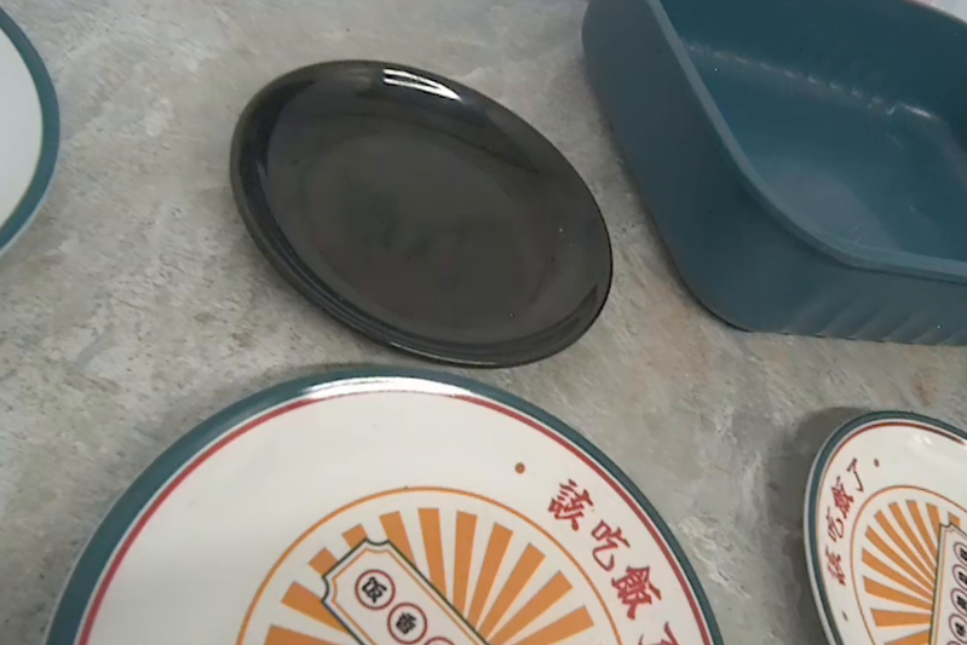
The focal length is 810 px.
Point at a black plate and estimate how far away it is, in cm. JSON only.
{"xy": [422, 214], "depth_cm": 32.6}
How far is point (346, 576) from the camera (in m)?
0.229
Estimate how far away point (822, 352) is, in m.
0.396
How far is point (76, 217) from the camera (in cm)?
26.1
